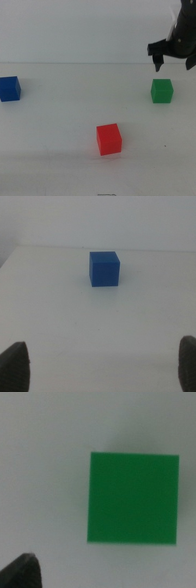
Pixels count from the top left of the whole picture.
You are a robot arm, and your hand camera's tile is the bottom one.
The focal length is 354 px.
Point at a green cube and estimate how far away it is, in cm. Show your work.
Pixel: (134, 498)
Edge pixels: (131, 543), (134, 453)
Size in pixels = sqrt((134 - 131)^2 + (543 - 453)^2) = 90 px
Real size: about 5.0 cm
Depth = focal length * real size / size in pixels = 354 * 5.0 / 90 = 19.7 cm
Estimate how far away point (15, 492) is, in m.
0.241
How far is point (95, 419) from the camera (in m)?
0.243
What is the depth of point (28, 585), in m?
0.104
